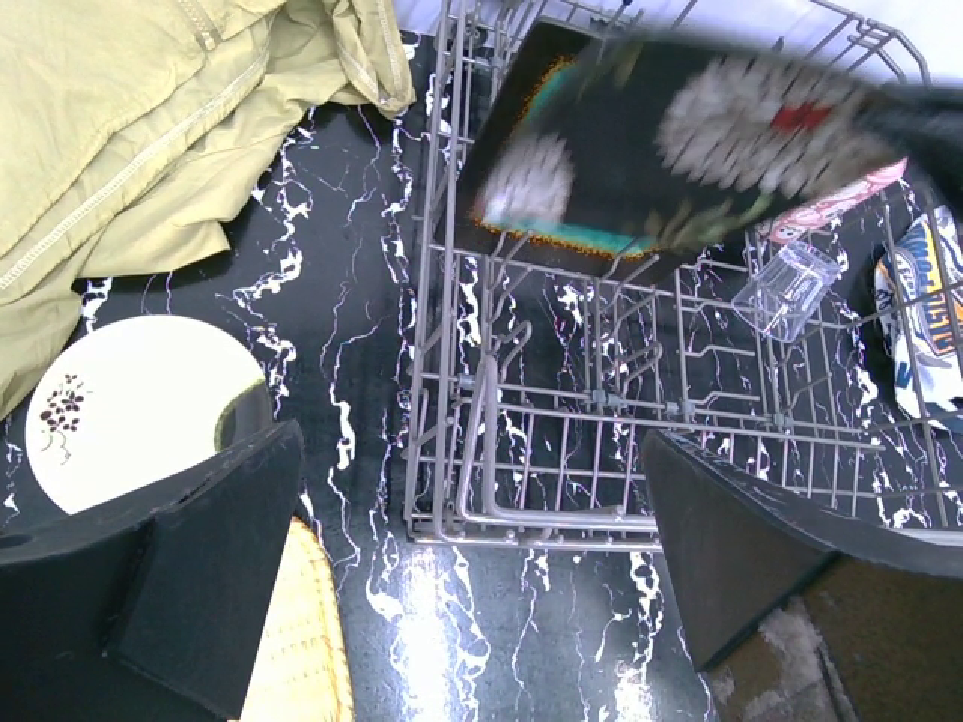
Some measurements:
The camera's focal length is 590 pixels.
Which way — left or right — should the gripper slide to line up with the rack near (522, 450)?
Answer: Right.
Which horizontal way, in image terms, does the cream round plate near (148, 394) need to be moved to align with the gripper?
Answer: Right.
